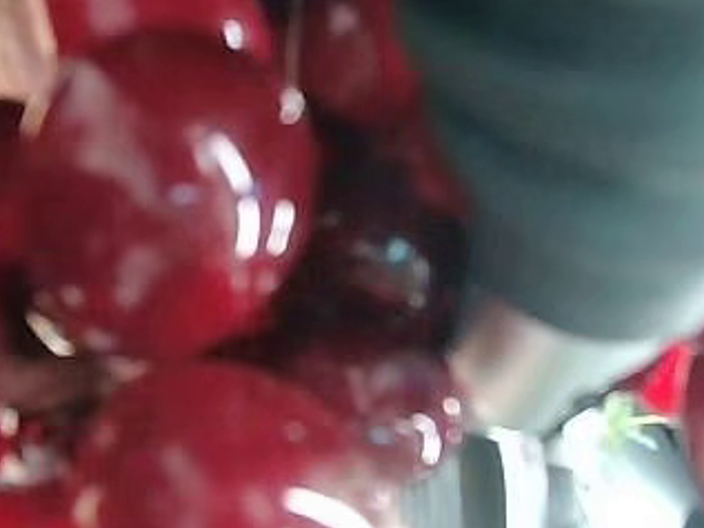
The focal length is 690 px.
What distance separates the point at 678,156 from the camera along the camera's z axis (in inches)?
2.76

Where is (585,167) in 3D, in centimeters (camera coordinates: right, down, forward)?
(2.3, -0.9, 7.5)

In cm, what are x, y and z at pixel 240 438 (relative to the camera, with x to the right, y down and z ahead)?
(-1.3, 2.0, 7.7)

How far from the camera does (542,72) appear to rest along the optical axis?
2.75 inches

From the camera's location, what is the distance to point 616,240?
80mm

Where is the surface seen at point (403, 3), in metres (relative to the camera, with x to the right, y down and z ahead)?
(0.005, -0.027, 0.078)

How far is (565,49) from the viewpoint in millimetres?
68

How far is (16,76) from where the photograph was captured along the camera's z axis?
0.10 metres

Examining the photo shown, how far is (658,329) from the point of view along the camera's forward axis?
0.09 meters

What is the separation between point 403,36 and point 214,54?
0.02 meters

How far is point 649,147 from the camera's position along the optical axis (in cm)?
7.0

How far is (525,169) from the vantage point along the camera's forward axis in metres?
0.08

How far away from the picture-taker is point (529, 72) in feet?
0.23
